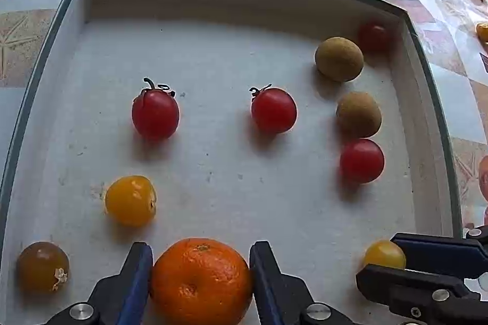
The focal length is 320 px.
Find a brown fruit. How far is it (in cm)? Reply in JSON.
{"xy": [359, 114], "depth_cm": 14.9}
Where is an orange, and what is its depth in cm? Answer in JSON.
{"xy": [199, 285], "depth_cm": 10.4}
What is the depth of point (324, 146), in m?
0.161
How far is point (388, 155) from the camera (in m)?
0.165
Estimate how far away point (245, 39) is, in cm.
17.8
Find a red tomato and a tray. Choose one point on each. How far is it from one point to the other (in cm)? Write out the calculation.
Red tomato: pixel (153, 107), depth ≈ 13.8 cm
Tray: pixel (211, 29), depth ≈ 17.8 cm
Gap in the image plane ≈ 6.2 cm
Depth gap = 17.8 - 13.8 = 4.0 cm
Distance = √(gap in the image plane² + depth gap²) = √(6.2² + 4.0²) = 7.4 cm
